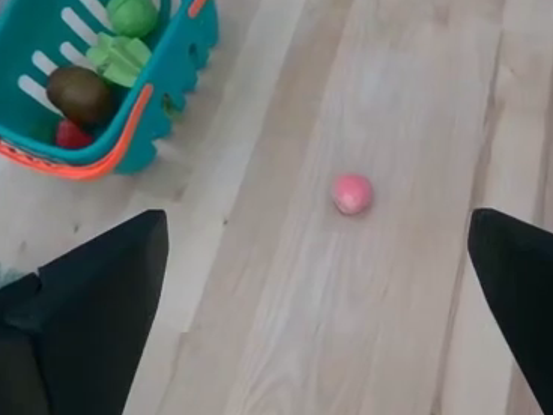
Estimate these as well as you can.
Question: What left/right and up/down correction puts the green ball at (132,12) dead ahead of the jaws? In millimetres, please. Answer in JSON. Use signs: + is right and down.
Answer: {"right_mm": -153, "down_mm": -20}

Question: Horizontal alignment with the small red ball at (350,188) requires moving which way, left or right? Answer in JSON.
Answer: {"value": "right"}

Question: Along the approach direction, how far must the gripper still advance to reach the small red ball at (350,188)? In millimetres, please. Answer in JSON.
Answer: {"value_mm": 254}

